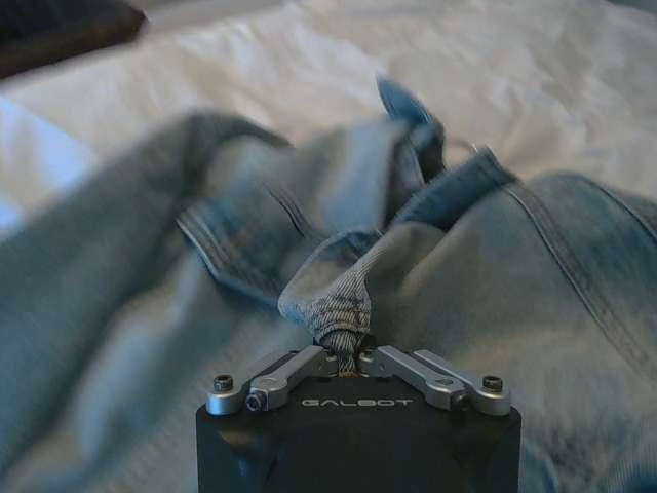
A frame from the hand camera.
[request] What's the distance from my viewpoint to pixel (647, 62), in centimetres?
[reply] 85.7 cm.
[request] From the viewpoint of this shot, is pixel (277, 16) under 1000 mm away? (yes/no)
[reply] Yes.
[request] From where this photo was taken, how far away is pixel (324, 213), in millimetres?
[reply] 319 mm.
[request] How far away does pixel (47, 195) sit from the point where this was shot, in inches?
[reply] 11.8 in.
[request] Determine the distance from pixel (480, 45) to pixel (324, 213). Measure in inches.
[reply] 24.2 in.
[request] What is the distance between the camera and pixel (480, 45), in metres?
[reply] 0.734 m.
